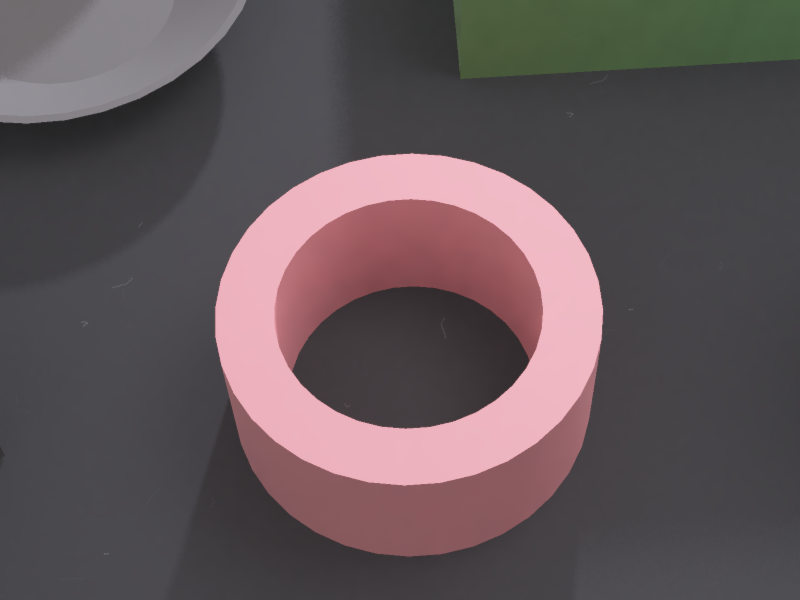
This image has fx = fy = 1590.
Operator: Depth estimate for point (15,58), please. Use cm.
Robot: 56.1 centimetres
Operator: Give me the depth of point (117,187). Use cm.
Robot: 53.5 centimetres
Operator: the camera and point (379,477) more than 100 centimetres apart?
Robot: No
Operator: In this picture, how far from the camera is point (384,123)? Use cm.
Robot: 54.6 centimetres
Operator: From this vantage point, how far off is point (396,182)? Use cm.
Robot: 47.3 centimetres
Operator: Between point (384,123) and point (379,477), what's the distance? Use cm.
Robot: 16.4 centimetres
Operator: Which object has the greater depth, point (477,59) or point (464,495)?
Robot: Point (477,59)
